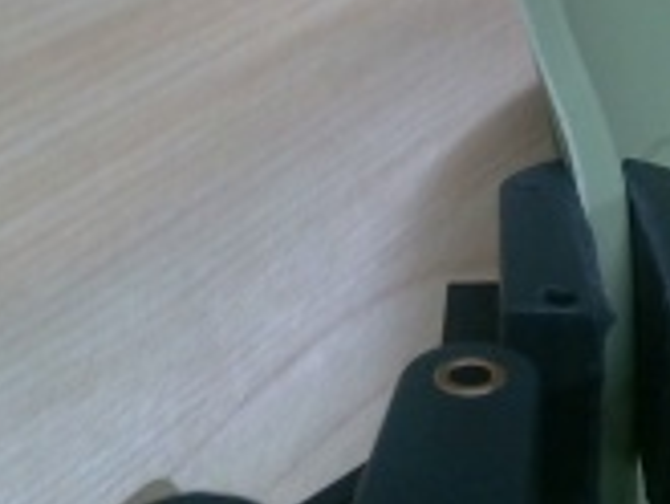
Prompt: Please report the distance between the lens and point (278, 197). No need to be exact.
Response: 165 mm

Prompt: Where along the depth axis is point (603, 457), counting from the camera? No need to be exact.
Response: 87 mm

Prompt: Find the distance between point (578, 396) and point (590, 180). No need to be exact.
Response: 34 mm

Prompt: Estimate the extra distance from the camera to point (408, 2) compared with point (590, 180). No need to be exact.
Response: 82 mm

